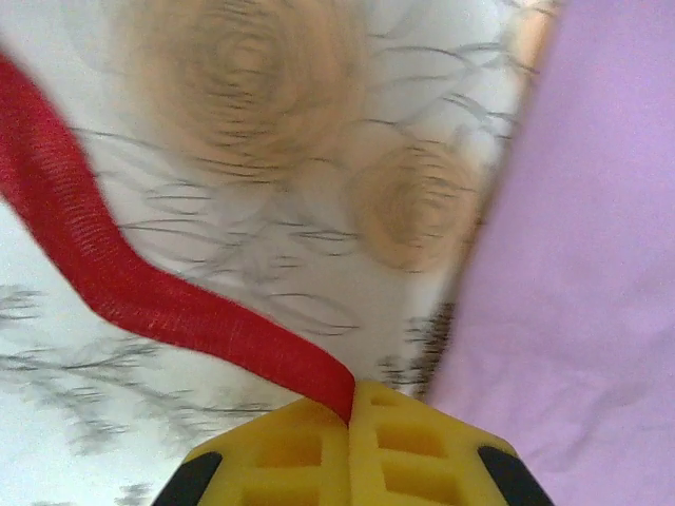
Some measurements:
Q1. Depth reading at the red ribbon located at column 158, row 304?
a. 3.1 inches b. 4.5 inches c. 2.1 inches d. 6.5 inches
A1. a. 3.1 inches

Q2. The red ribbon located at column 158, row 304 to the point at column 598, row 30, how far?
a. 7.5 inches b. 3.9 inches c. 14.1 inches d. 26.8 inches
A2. b. 3.9 inches

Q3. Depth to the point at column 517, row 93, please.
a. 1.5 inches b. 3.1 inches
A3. b. 3.1 inches

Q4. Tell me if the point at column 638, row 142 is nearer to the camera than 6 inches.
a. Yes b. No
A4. a. Yes

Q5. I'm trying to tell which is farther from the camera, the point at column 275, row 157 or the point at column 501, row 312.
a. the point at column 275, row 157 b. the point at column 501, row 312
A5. b. the point at column 501, row 312

